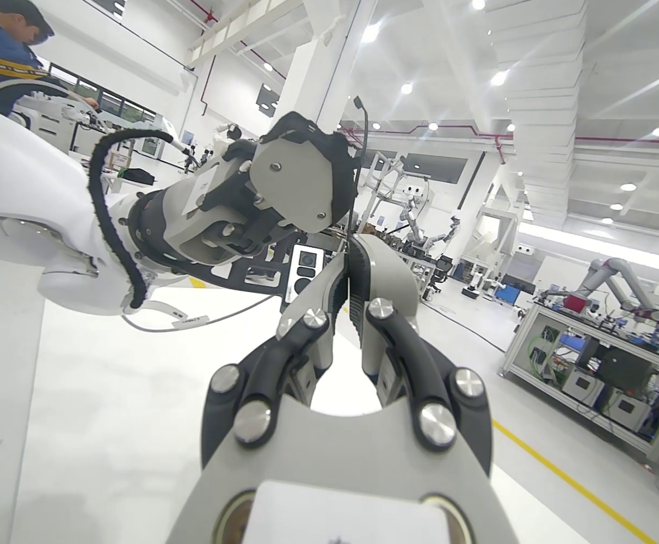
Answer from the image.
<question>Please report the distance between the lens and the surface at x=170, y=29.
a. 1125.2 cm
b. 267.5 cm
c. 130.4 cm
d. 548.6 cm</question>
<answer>d</answer>
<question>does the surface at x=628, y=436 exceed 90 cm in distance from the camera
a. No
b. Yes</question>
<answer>b</answer>
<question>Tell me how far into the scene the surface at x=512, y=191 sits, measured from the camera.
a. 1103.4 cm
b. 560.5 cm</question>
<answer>b</answer>
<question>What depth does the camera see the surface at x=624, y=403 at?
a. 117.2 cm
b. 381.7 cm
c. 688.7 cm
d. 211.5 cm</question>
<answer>d</answer>
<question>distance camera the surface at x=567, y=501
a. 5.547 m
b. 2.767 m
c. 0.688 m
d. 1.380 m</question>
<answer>d</answer>
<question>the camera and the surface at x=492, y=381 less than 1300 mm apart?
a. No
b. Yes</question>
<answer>a</answer>
